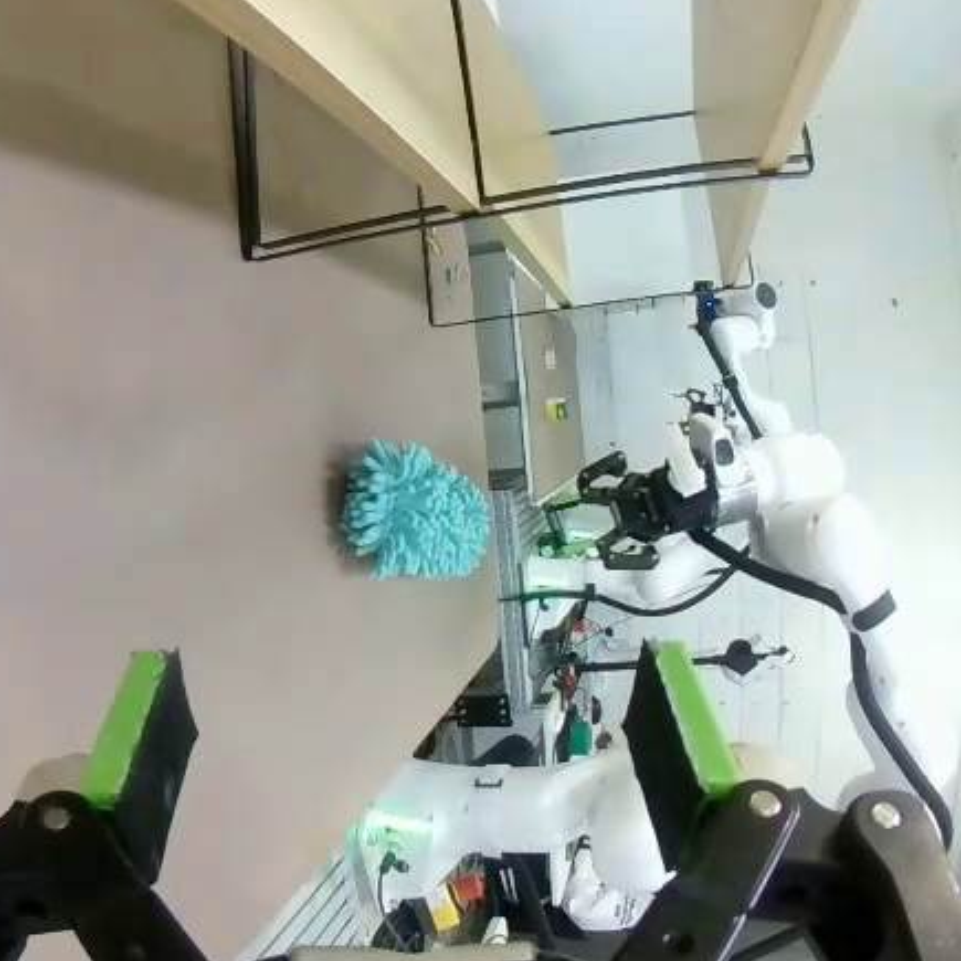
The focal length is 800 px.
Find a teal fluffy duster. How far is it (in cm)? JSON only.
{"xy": [414, 515], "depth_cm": 64.0}
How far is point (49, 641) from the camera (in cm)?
32.3
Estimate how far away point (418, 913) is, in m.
1.017
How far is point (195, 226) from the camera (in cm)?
45.7
